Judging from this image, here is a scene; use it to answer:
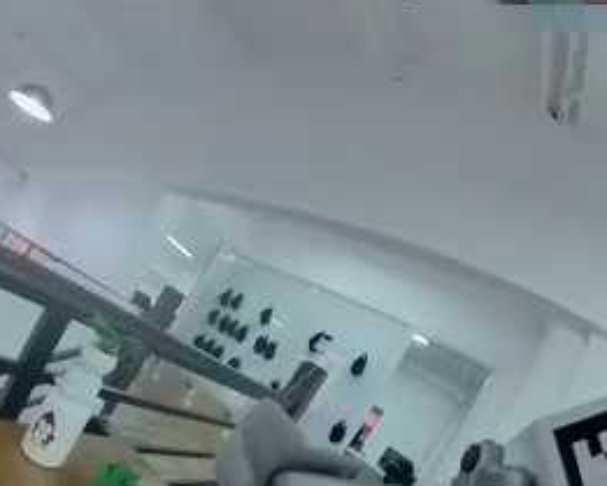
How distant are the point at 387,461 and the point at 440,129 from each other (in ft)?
15.365

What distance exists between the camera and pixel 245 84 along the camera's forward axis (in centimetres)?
357.0

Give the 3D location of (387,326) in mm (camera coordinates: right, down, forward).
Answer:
(955, 884, 4061)

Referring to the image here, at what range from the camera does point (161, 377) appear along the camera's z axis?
11.705 ft

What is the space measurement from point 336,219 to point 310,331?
6.845 feet

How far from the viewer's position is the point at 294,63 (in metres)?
3.375

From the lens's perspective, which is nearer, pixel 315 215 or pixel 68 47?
pixel 315 215

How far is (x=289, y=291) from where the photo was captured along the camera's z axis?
180.91 inches

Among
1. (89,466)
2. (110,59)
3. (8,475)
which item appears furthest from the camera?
(110,59)

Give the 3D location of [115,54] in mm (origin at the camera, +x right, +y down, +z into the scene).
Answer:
(-1777, -2150, 3426)

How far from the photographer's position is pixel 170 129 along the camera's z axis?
140.39 inches

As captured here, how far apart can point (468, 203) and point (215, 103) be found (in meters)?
2.455

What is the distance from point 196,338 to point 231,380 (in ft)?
11.683

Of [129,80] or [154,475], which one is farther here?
[129,80]

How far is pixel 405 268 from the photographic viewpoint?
4.118 meters

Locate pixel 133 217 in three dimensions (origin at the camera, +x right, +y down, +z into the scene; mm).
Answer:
(-1680, -338, 3405)

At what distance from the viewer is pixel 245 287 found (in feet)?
15.677

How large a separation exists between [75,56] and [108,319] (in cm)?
410.0

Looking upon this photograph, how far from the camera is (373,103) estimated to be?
116.20 inches

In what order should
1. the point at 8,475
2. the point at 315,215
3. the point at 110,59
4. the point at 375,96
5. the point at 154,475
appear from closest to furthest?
1. the point at 8,475
2. the point at 154,475
3. the point at 315,215
4. the point at 375,96
5. the point at 110,59

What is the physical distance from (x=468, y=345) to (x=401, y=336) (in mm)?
707

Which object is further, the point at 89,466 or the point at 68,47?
the point at 68,47

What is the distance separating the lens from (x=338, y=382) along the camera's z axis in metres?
3.798
